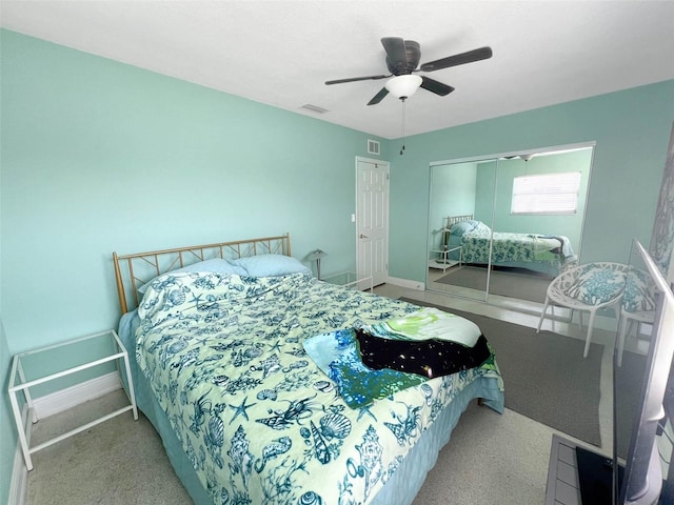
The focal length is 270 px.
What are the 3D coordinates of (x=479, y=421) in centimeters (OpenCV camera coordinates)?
(100, 118, 189)

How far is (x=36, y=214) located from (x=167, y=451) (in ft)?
5.94

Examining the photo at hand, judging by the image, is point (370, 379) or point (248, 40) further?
point (248, 40)

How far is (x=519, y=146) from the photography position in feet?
11.3

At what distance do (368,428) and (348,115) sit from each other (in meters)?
3.39

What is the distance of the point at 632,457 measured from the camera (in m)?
0.64

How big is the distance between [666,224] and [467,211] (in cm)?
213

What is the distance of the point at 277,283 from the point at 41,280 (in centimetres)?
166

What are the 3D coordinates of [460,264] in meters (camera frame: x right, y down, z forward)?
(2.03, 0.20, 4.44)

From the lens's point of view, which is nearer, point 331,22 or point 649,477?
point 649,477

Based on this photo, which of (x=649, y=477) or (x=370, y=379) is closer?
(x=649, y=477)

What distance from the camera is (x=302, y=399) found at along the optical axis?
1179 mm

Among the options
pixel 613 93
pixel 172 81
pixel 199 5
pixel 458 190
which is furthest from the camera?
pixel 458 190

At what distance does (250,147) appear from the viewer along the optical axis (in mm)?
2904

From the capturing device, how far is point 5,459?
133 centimetres

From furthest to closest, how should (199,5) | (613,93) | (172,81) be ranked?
(613,93) → (172,81) → (199,5)

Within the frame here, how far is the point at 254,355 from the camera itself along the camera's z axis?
5.03 ft

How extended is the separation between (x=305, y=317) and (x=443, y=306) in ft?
8.32

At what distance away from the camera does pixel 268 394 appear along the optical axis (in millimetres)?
1220

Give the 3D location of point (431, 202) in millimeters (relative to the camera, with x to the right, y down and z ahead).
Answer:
(1521, -807, 4367)

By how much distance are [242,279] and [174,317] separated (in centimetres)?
61

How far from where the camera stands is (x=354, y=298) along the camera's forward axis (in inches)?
94.5

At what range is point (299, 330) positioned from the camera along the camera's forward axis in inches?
71.7
